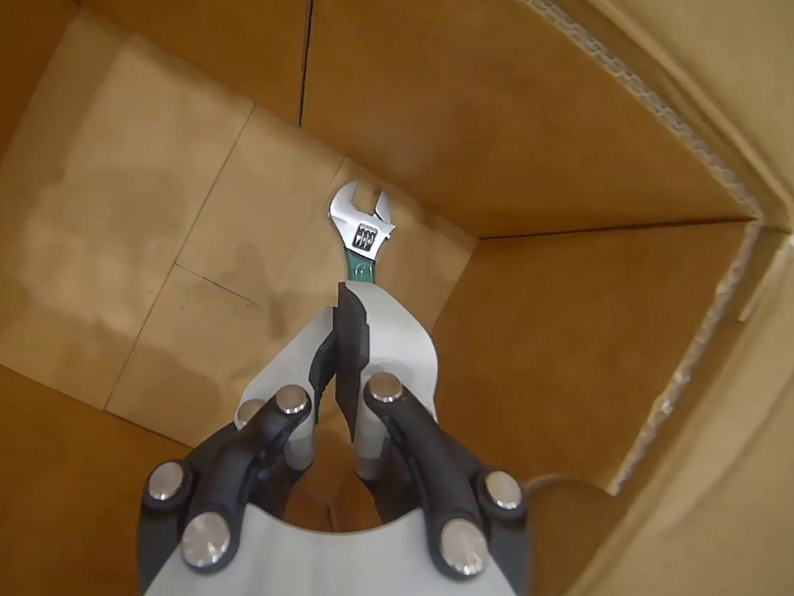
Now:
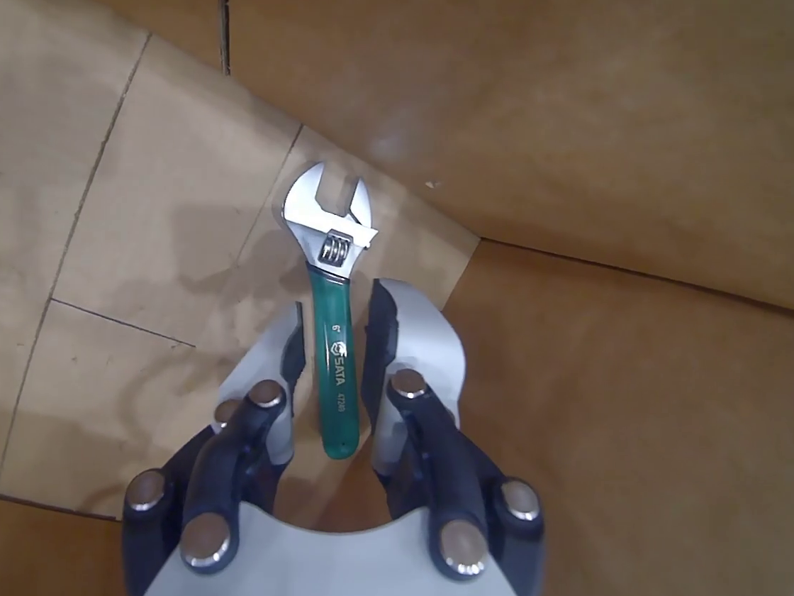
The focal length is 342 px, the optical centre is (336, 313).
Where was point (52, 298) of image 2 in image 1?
[176, 263]
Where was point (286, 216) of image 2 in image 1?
[331, 213]
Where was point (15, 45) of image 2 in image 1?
[178, 106]
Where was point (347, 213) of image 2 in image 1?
[374, 213]
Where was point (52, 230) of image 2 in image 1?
[184, 218]
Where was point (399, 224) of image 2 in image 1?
[414, 225]
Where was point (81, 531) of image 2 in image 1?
[161, 446]
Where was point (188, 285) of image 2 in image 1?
[262, 260]
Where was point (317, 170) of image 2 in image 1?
[353, 184]
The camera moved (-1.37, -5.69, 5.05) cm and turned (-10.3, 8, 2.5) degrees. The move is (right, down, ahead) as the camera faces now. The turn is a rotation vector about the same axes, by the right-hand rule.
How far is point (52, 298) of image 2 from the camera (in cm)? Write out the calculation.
In image 1: (176, 263)
Lens distortion: small
Without the rotation = (176, 263) rotated by (10.3, -8, -2.5) degrees = (100, 200)
Shift in y = 200 - 298 = -98 px
Pixels from centre = 200 - 313 = -113 px
Depth = (focal length * move down - pixels from centre * move ahead) / shift = (342 * (-5.69) - (-113) * 5.05) / (-98) = (-1945.98 - (-570.65)) / (-98) = -1375.33 / (-98) = 14.0 cm
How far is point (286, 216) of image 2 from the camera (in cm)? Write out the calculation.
In image 1: (331, 213)
Lens distortion: small
Without the rotation = (331, 213) rotated by (10.3, -8, -2.5) degrees = (274, 141)
Shift in y = 141 - 216 = -75 px
Pixels from centre = 141 - 313 = -172 px
Depth = (focal length * move down - pixels from centre * move ahead) / shift = (342 * (-5.69) - (-172) * 5.05) / (-75) = (-1945.98 - (-868.6)) / (-75) = -1077.38 / (-75) = 14.4 cm
